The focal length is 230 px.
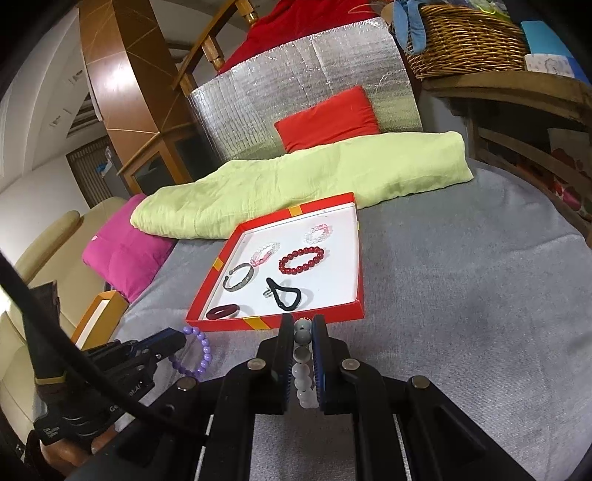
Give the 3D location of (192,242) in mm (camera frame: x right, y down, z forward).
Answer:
(-310, -54, 603)

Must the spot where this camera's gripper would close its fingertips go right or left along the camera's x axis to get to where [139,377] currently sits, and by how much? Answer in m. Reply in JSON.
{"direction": "left", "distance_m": 0.118}

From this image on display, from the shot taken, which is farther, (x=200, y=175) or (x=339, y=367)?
(x=200, y=175)

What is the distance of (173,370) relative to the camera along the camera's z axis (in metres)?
0.270

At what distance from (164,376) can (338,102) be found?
0.989m

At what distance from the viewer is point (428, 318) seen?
201mm

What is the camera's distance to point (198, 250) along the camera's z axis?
0.557 metres

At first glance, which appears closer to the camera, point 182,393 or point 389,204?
point 182,393

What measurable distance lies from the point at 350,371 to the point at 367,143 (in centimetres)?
50.4

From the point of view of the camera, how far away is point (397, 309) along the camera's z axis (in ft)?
0.741

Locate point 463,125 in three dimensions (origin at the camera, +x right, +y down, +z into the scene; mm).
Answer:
(722, -595, 674)

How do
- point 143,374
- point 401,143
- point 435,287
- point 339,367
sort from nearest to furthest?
point 339,367, point 143,374, point 435,287, point 401,143

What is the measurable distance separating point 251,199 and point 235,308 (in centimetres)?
26.7

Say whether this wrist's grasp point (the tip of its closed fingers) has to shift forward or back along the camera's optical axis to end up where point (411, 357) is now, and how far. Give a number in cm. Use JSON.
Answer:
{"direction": "forward", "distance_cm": 4.8}

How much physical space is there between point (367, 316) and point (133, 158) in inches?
48.30

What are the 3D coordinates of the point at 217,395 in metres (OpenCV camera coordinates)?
(-0.029, 0.048, 0.067)

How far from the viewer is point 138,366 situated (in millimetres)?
130

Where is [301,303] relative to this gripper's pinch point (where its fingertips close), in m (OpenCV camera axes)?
(0.001, 0.017, 0.152)

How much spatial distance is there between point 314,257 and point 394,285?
0.124 m

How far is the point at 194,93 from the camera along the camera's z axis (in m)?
0.785

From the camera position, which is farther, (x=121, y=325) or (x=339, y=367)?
(x=121, y=325)

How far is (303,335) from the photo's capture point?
120mm

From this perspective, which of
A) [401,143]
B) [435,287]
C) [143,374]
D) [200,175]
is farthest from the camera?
[200,175]

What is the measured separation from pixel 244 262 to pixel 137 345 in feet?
0.884

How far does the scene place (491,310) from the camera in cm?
16.9

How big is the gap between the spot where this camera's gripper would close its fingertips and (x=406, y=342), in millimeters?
126

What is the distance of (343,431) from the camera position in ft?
0.484
